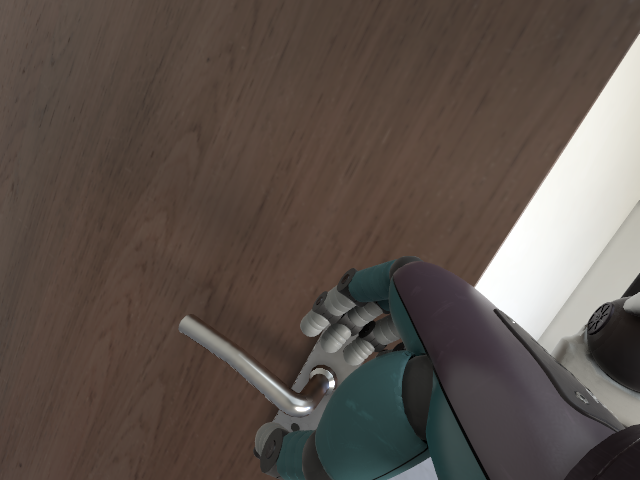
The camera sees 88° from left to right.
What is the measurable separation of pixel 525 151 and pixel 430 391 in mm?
212

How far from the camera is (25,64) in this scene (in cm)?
40.7

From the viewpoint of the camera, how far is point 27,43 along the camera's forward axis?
0.404m

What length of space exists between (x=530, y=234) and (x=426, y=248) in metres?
1.703

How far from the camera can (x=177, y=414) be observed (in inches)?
13.73

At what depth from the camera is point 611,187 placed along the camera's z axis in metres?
1.900

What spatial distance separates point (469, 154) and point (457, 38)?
8.6cm

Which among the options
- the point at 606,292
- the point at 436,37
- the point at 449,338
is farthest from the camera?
the point at 606,292

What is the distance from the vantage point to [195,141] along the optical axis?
1.072 ft

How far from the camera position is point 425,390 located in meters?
0.087

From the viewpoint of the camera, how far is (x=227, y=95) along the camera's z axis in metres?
0.312

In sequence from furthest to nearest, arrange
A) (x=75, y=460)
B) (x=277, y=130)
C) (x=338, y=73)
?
(x=75, y=460), (x=277, y=130), (x=338, y=73)

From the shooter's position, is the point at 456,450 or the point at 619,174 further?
the point at 619,174

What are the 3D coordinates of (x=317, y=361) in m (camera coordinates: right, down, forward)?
(-0.002, 0.105, 0.287)

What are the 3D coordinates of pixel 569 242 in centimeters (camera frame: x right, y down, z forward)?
(146.2, 1.5, 194.6)

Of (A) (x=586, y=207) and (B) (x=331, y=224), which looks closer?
(B) (x=331, y=224)

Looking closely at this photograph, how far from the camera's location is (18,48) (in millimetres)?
410

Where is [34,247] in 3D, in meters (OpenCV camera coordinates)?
(-0.357, 0.009, 0.416)

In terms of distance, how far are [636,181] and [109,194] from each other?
109.22 inches

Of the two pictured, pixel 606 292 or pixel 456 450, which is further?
pixel 606 292

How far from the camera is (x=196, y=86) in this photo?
0.324m

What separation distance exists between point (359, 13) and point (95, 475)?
56.6 centimetres

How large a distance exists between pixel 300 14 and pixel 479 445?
0.324 m
